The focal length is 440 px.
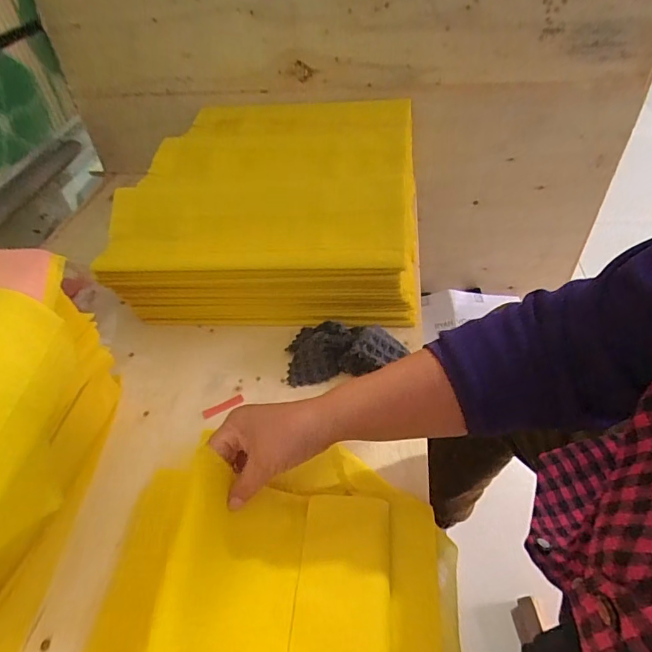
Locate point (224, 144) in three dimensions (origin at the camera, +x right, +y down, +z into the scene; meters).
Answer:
(-0.154, -0.275, 0.675)

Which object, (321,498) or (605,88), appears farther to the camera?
(605,88)

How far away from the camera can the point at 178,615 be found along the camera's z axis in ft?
1.120

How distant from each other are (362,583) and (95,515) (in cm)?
26.0

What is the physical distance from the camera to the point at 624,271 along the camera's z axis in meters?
0.310

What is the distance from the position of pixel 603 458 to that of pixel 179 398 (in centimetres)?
46.1

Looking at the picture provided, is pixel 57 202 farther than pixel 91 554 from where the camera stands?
Yes

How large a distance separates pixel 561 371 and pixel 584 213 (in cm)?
68.4

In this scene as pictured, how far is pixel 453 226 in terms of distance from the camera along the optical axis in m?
0.923

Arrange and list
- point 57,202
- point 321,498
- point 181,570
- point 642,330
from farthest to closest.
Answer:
point 57,202, point 321,498, point 181,570, point 642,330

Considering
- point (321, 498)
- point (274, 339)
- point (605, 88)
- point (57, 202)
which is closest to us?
point (321, 498)

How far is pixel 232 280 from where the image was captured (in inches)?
20.45

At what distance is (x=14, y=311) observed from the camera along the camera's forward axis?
0.334 m

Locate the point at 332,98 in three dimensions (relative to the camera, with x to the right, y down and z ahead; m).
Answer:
(0.012, -0.402, 0.784)

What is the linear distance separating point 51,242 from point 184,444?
0.524m

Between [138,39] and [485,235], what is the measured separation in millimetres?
737

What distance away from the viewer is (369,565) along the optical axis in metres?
0.374

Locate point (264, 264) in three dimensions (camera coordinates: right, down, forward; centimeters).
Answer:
(-6.8, -6.8, 48.9)

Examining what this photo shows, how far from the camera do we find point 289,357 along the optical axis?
541 mm

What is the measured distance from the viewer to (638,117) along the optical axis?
764 mm

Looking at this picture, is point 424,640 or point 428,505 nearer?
point 424,640

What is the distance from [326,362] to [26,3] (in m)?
0.785

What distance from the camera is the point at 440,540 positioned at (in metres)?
0.394
